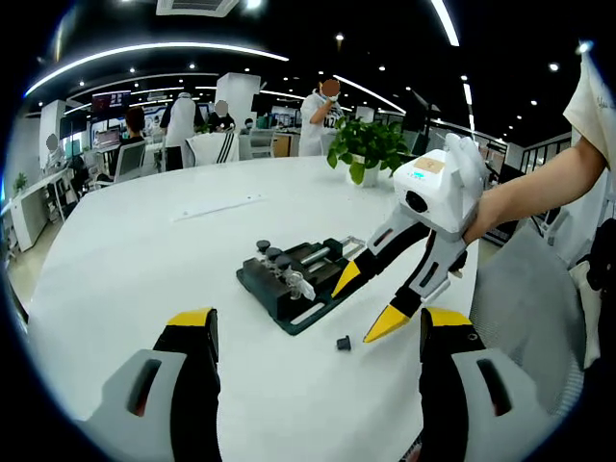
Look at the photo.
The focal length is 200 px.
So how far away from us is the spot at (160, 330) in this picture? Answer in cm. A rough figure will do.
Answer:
17 centimetres
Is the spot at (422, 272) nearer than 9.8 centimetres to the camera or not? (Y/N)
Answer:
N
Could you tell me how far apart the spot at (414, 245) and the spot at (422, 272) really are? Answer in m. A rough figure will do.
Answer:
0.30 metres
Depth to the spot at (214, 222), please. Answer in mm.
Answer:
432 millimetres
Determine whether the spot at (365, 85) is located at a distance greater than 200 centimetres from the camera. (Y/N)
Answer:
Y
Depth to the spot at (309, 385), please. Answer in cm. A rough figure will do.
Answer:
16 centimetres
